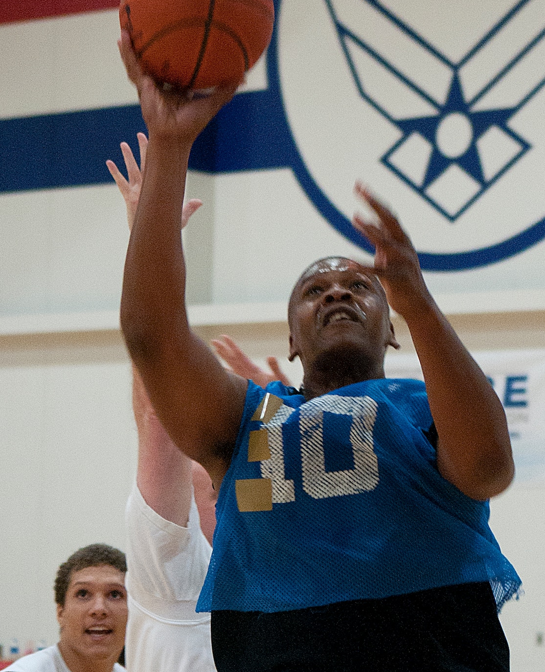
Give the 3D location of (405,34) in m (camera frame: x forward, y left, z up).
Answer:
(10.77, -1.14, 2.58)

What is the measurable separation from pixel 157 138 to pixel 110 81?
10.2 meters

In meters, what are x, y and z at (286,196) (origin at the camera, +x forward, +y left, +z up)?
(11.12, -0.12, 1.24)

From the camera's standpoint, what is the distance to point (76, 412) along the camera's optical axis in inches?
461

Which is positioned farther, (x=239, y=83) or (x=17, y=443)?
(x=17, y=443)

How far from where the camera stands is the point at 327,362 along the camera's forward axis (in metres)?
2.28

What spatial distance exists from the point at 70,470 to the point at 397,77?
15.3 feet

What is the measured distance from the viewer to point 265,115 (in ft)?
36.9

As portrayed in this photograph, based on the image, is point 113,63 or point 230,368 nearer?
point 230,368

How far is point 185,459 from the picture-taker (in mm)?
2919

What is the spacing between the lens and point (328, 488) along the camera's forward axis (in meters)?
2.03

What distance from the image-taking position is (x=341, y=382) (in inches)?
89.9

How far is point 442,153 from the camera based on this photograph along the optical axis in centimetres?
1050

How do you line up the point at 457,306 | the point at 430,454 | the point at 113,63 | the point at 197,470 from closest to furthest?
the point at 430,454 < the point at 197,470 < the point at 457,306 < the point at 113,63

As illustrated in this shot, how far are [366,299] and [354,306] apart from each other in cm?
4

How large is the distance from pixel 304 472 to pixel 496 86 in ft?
28.9

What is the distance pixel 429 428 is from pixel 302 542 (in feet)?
0.97

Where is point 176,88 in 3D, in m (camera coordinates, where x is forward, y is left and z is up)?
(2.09, 0.16, 0.41)

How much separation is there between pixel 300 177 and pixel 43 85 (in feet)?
9.52

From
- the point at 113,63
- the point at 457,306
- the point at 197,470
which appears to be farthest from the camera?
the point at 113,63

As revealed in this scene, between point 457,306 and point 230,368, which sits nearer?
point 230,368

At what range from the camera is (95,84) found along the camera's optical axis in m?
11.9

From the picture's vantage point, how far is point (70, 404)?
38.5 feet
